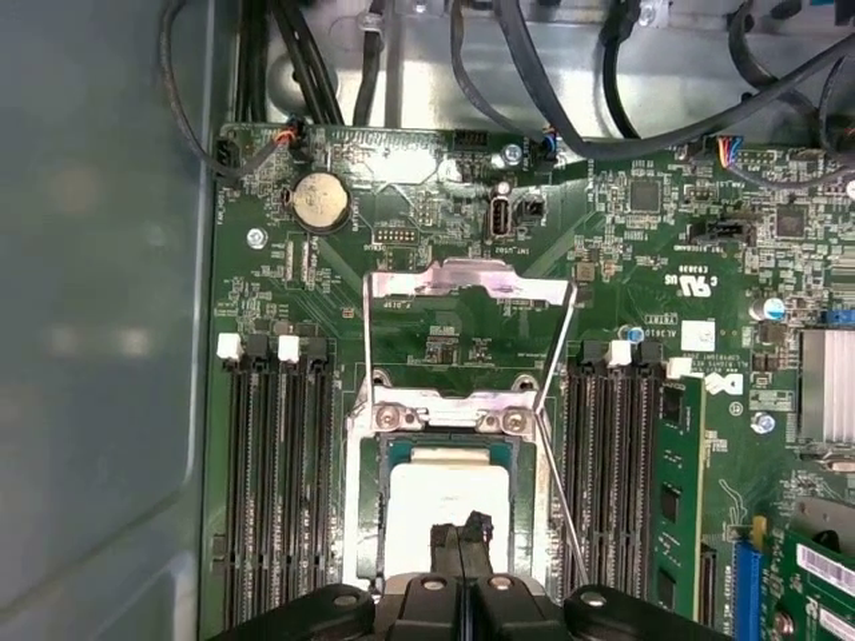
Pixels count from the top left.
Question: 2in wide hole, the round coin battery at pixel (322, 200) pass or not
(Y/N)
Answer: Y

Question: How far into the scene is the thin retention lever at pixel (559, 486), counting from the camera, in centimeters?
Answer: 19.8cm

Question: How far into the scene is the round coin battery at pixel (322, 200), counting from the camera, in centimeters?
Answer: 19.4cm

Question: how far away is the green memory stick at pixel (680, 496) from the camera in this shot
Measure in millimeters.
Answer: 178mm

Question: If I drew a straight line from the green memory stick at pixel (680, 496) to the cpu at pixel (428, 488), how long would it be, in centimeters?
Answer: 8.7cm

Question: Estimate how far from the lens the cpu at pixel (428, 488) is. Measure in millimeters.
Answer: 191mm

